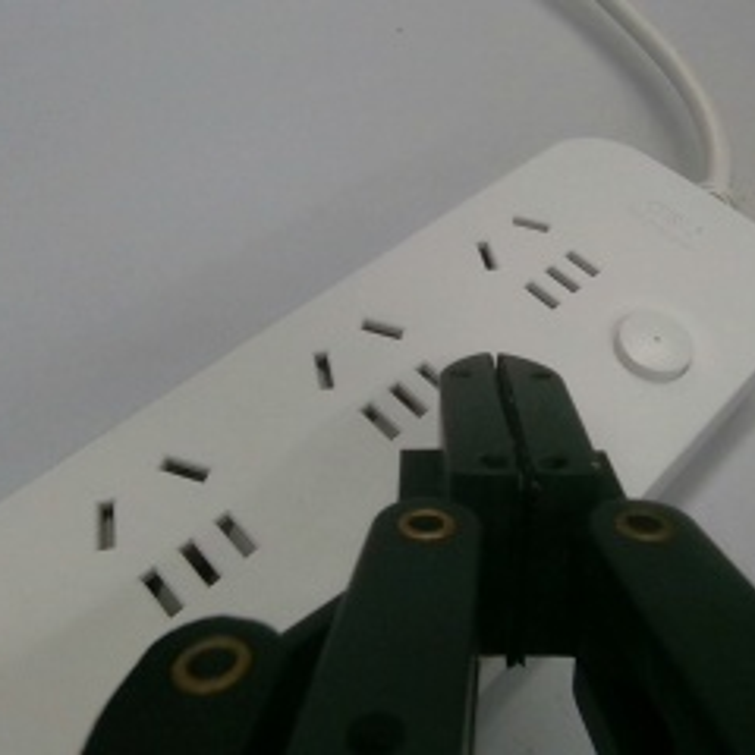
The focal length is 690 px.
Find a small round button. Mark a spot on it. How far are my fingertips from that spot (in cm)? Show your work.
Where the fingertips would meet: pixel (483, 423), depth ≈ 11.4 cm
Small round button: pixel (652, 344), depth ≈ 12.5 cm
Forward = object depth - fingertip depth = 12.5 - 11.4 = 1.1 cm
Right of the fingertips ≈ 3.2 cm
Down from the fingertips ≈ -1.4 cm
Total distance = sqrt(forward^2 + right^2 + down^2) = sqrt(1.1^2 + 3.2^2 + (-1.4)^2) = 3.7 cm
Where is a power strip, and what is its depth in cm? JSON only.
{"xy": [592, 272], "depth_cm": 13.7}
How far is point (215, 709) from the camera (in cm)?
5.4
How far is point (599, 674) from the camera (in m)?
0.072
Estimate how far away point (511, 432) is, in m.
0.088
